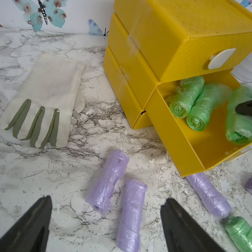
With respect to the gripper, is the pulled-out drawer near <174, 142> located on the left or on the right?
right
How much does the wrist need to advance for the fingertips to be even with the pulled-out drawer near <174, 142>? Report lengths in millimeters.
150
